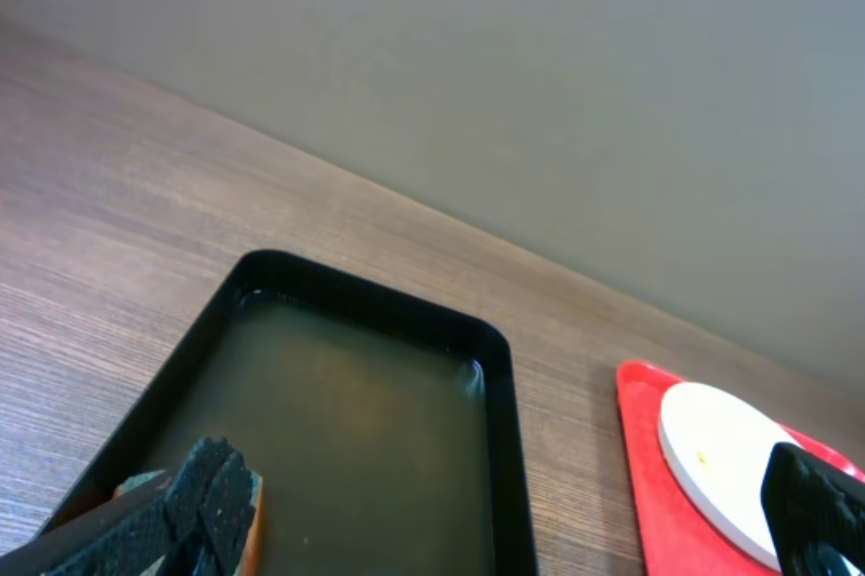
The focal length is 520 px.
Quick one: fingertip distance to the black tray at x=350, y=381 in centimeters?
24.8

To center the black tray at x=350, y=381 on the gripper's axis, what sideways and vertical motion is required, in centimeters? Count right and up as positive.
-9.7, -12.1

